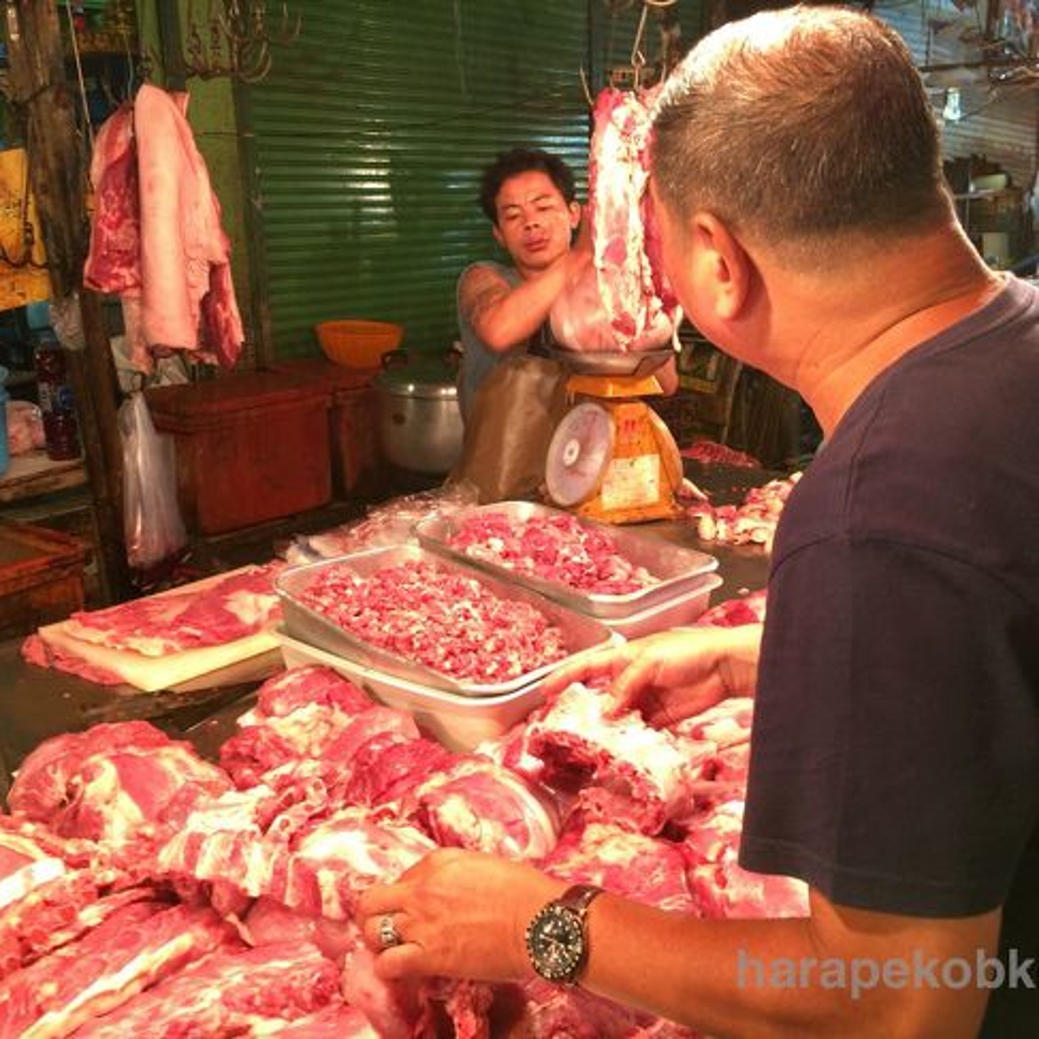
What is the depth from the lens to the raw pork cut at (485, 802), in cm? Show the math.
Edge pixels: (413, 802), (557, 829)
Real size across the view ≈ 26.4 cm
Size in pixels = √((557 - 413)² + (829 - 802)²) = 147 px
Focal length ≈ 1040 px
Distance = focal length · real size / size in pixels = 1040 · 26.4 / 147 = 186.8 cm
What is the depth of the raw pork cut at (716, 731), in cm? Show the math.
Edge pixels: (669, 732), (753, 709)
Real size across the view ≈ 18.3 cm
Size in pixels = √((753 - 669)² + (732 - 709)²) = 87 px
Distance = focal length · real size / size in pixels = 1040 · 18.3 / 87 = 218.8 cm
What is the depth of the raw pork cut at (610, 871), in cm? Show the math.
Edge pixels: (542, 865), (695, 907)
Real size across the view ≈ 27.4 cm
Size in pixels = √((695 - 542)² + (907 - 865)²) = 159 px
Distance = focal length · real size / size in pixels = 1040 · 27.4 / 159 = 179.2 cm
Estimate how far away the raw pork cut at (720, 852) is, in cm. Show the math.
Edge pixels: (690, 888), (807, 888)
Real size across the view ≈ 19.5 cm
Size in pixels = 807 - 690 = 117 px
Distance = focal length · real size / size in pixels = 1040 · 19.5 / 117 = 173.3 cm
